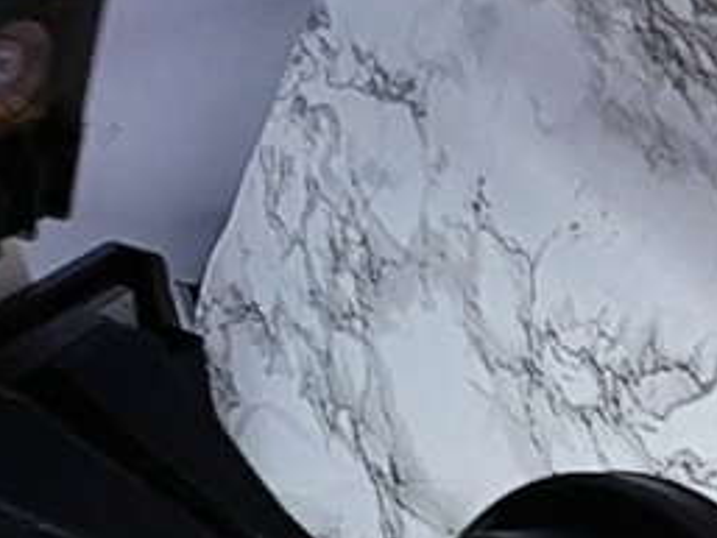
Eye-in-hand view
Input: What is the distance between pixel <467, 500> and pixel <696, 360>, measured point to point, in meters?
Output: 0.114 meters
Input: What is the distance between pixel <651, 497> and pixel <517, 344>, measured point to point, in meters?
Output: 0.211 meters
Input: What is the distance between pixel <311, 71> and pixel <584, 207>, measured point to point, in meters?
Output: 0.271 meters
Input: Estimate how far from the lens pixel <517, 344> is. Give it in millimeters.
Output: 331 millimeters
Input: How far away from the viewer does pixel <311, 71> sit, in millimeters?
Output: 546 millimeters
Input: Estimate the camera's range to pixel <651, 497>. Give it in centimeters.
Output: 12.1 centimeters
